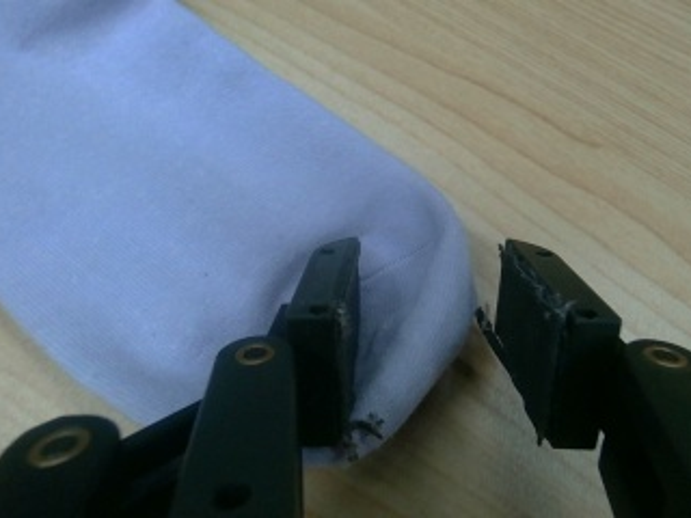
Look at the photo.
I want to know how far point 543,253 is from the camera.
About 0.086 metres from the camera.

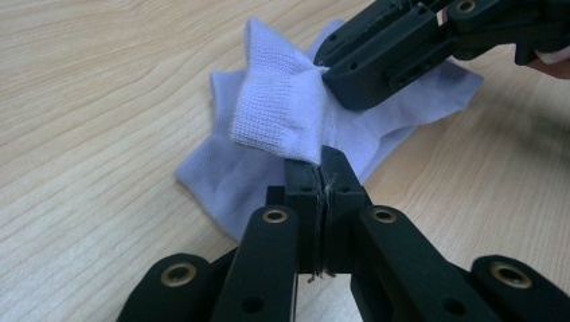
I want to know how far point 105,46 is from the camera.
About 0.157 metres from the camera.

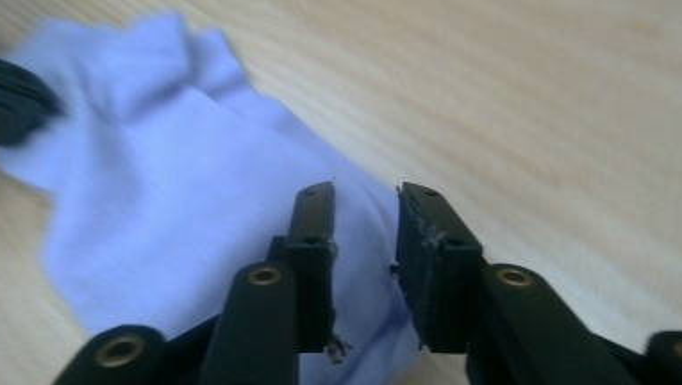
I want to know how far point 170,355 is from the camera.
About 0.058 metres from the camera.

